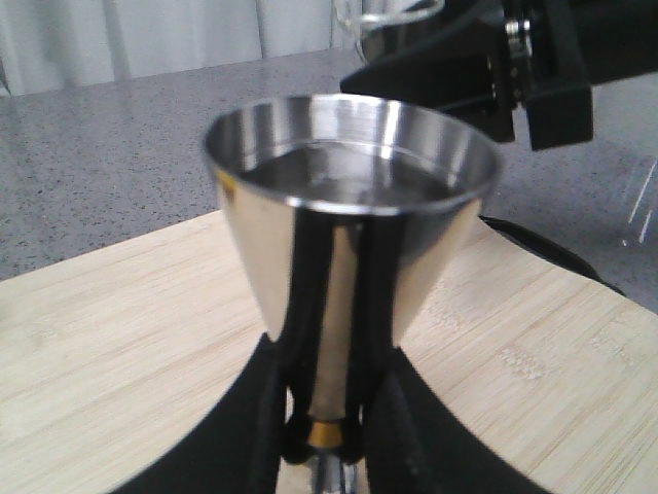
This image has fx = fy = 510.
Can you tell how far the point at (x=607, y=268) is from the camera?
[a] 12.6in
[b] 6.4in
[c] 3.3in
a

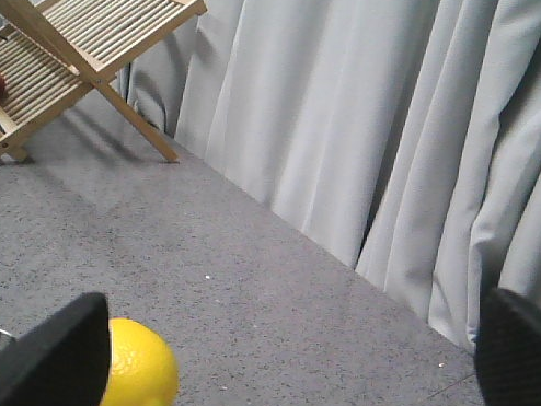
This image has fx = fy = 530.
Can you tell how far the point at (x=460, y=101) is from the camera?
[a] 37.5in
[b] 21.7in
b

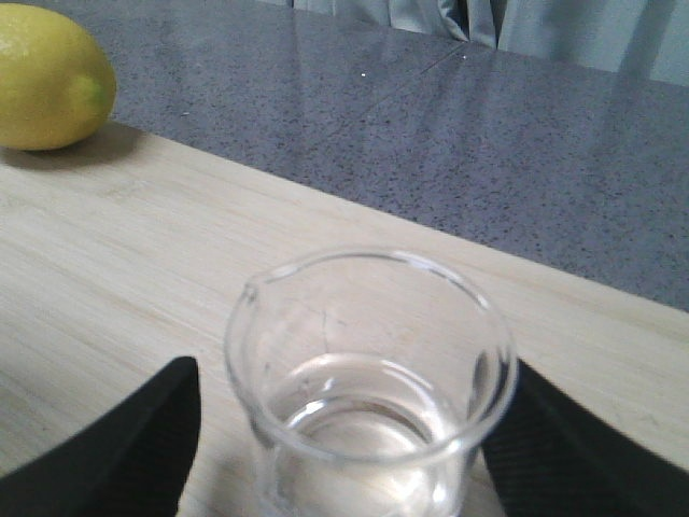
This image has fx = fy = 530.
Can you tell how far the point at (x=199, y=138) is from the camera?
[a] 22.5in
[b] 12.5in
b

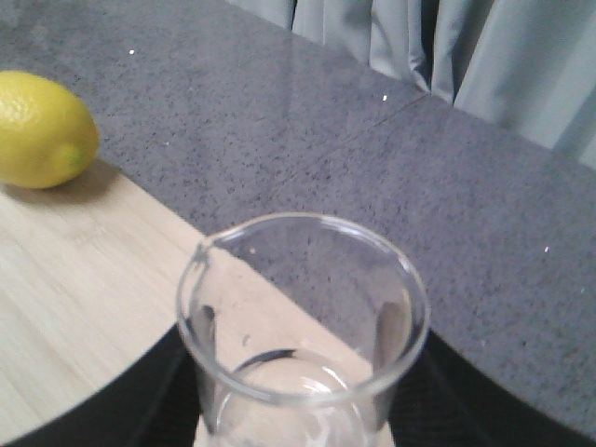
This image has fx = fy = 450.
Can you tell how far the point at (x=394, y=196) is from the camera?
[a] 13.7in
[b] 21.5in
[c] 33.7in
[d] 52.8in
a

